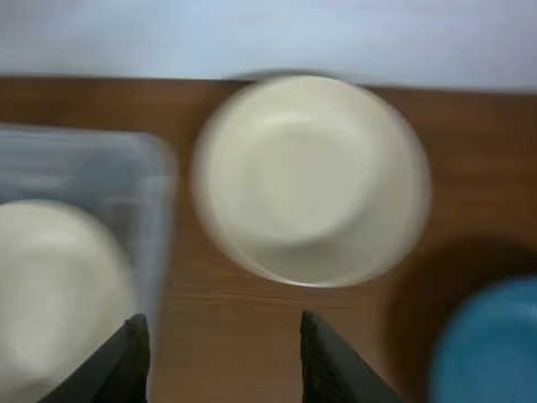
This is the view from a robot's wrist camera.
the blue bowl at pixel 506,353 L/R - right
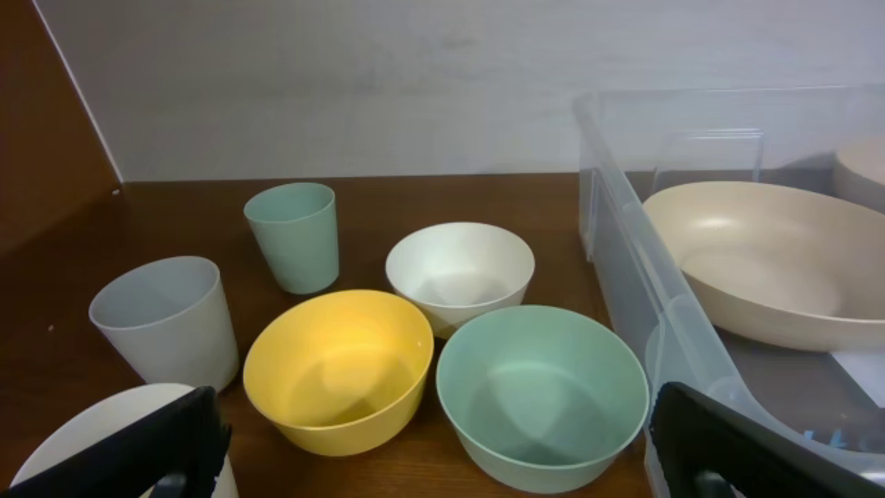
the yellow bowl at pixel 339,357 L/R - left
